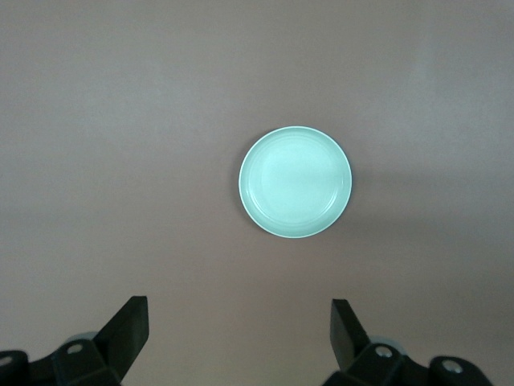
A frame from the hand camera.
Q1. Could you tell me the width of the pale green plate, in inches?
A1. 8.0 in.

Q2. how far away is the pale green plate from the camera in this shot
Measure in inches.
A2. 22.2 in.

